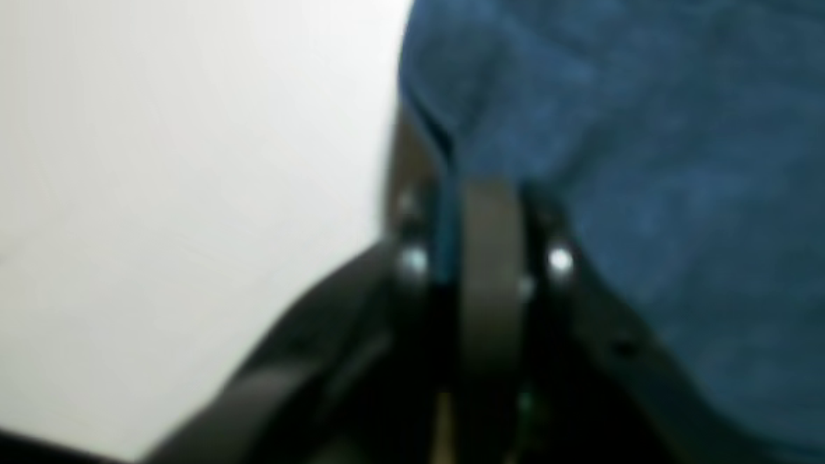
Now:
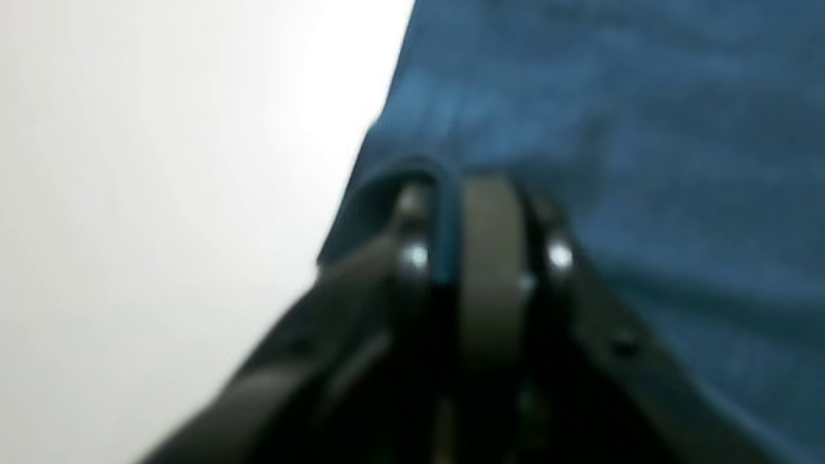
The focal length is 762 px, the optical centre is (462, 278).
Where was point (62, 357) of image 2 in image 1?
[136, 55]
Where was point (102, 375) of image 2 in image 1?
[179, 74]
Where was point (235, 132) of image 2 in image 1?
out of view
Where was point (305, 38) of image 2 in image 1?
out of view
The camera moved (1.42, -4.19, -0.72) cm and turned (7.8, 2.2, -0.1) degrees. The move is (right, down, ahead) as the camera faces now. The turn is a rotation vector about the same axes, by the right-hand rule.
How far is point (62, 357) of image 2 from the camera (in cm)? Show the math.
Match in image 1: (136, 55)
Lens distortion: small
Corrected for the turn = (136, 55) rotated by (-7.8, -2.2, 0.1) degrees = (111, 161)
Shift in y = 161 - 357 = -196 px
Pixels from centre = 161 - 278 = -117 px
Depth = (focal length · move down - pixels from centre · move ahead) / shift = (762 · (-4.19) - (-117) · (-0.72)) / (-196) = (-3192.78 - 84.24) / (-196) = -3277.02 / (-196) = 16.7 cm
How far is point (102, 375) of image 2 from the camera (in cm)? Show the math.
Match in image 1: (179, 74)
Lens distortion: small
Corrected for the turn = (179, 74) rotated by (-7.8, -2.2, 0.1) degrees = (154, 179)
Shift in y = 179 - 375 = -196 px
Pixels from centre = 179 - 278 = -99 px
Depth = (focal length · move down - pixels from centre · move ahead) / shift = (762 · (-4.19) - (-99) · (-0.72)) / (-196) = (-3192.78 - 71.28) / (-196) = -3264.06 / (-196) = 16.7 cm
